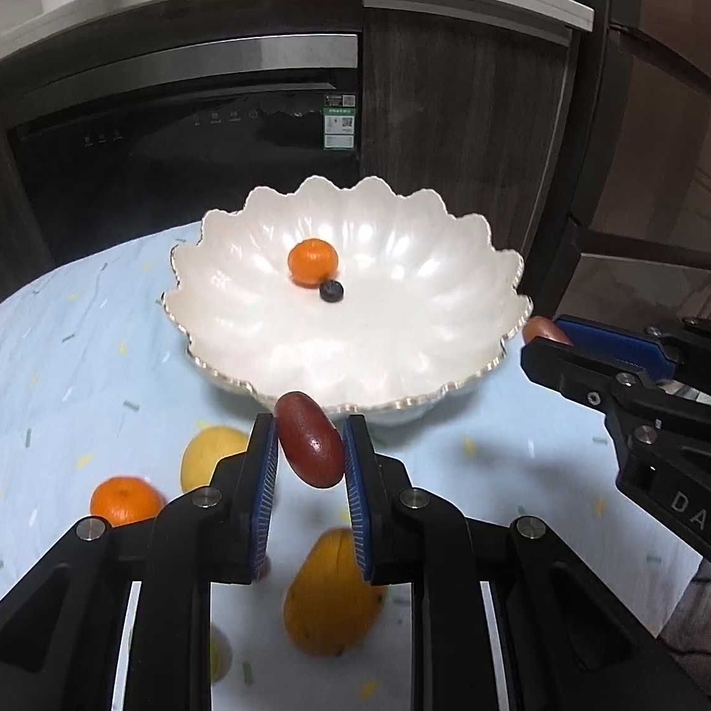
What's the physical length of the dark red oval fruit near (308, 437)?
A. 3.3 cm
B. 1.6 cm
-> A.
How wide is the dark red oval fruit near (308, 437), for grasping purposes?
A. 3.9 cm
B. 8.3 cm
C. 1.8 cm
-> C.
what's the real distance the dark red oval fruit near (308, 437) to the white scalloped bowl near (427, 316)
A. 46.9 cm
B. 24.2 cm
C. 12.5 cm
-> B.
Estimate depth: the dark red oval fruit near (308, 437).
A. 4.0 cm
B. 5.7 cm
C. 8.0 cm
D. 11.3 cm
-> D.
